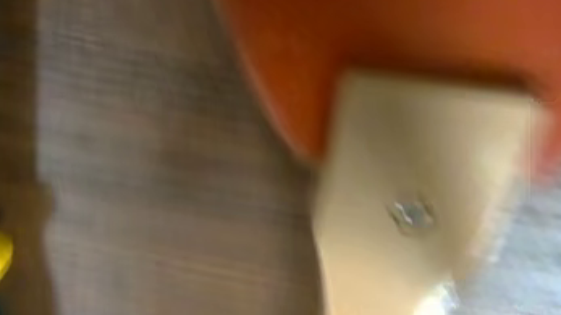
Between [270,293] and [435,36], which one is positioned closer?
[435,36]

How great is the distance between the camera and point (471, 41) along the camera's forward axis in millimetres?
92

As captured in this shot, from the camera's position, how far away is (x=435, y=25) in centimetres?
9.1

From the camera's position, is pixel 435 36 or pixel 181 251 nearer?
pixel 435 36

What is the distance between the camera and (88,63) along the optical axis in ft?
0.340

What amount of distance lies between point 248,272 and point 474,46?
0.071m

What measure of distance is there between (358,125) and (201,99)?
0.111 feet

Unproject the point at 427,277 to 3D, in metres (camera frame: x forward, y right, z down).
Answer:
(0.102, 0.029, 0.023)

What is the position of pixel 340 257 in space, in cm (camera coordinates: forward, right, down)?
(10.2, 1.1, 2.0)

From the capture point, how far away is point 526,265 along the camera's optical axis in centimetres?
12.3

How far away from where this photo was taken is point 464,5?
9.0 cm

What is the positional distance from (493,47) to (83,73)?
0.253 ft

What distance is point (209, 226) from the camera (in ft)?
0.393

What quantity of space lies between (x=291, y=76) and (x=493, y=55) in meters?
0.035

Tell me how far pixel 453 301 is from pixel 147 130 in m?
0.083

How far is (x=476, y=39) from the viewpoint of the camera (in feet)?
0.300

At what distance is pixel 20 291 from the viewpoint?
0.130 m

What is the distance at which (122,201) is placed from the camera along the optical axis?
118 mm

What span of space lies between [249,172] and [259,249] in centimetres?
2.0

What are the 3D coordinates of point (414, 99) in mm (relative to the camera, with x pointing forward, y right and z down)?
(88, 22, -10)

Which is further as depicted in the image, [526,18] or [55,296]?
[55,296]
